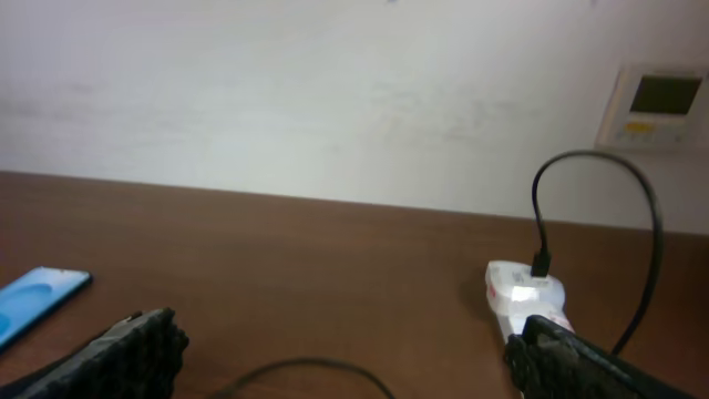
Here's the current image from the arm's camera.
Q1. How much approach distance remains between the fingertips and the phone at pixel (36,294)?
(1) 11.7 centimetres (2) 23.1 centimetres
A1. (2)

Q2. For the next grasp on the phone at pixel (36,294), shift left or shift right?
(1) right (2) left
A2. (2)

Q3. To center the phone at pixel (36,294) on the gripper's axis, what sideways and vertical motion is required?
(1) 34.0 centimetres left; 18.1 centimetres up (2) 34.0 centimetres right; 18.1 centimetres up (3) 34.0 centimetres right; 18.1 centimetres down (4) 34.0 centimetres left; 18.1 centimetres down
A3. (4)

